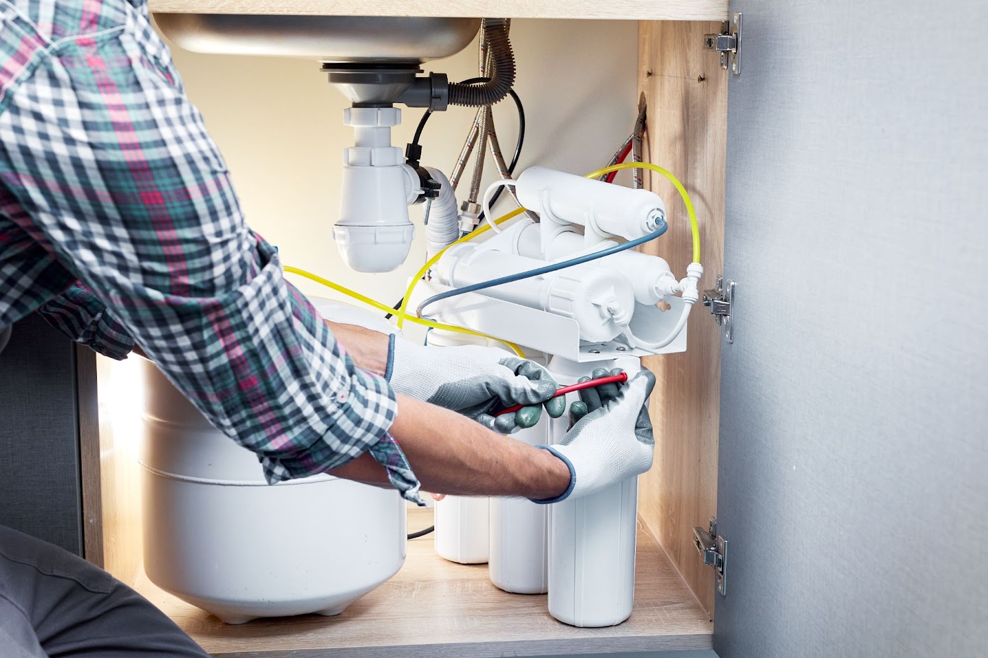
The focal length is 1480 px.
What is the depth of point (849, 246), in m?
1.25
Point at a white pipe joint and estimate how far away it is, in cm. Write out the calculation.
Location: (375, 192)
Edge pixels: (375, 108), (375, 270)
Apparent span = 270 - 108 = 162 px
Actual span: about 18.1 cm
Depth = focal length * actual span / apparent span = 1480 * 18.1 / 162 = 165.4 cm
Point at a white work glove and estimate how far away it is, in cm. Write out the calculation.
Location: (474, 381)
Edge pixels: (389, 362), (565, 405)
Apparent span = sqrt((565 - 389)^2 + (405 - 362)^2) = 181 px
Actual span: about 17.7 cm
Depth = focal length * actual span / apparent span = 1480 * 17.7 / 181 = 144.7 cm
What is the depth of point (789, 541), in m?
1.37
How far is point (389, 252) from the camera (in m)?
1.66
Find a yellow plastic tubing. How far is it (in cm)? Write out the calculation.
Location: (483, 230)
Edge pixels: (291, 271), (685, 192)
Apparent span = sqrt((685 - 291)^2 + (271 - 192)^2) = 402 px
Actual span: about 46.6 cm
Depth = focal length * actual span / apparent span = 1480 * 46.6 / 402 = 171.6 cm
